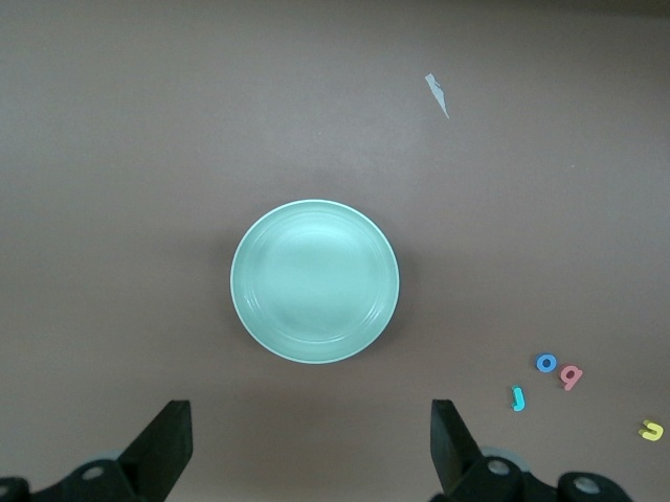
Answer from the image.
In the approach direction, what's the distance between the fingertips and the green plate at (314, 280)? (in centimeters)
33.5 cm
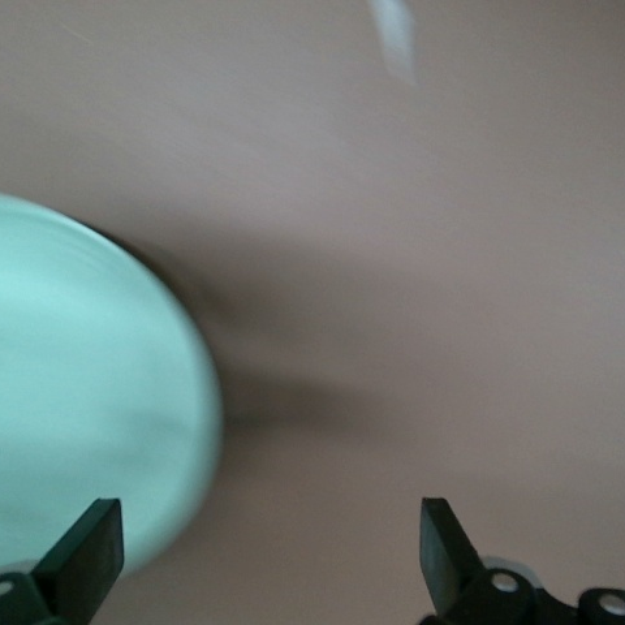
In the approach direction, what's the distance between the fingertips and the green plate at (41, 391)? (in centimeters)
8.9 cm
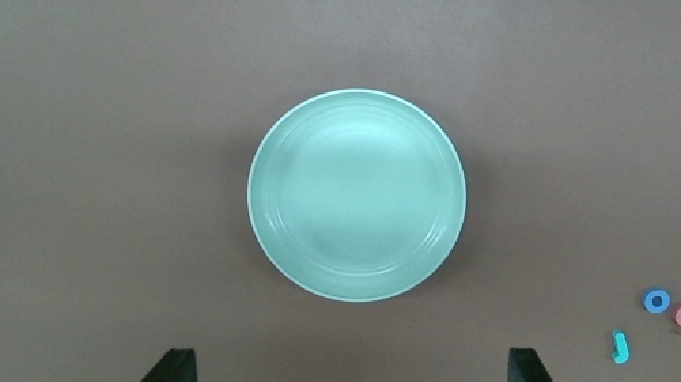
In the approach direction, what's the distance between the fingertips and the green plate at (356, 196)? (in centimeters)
33.6 cm
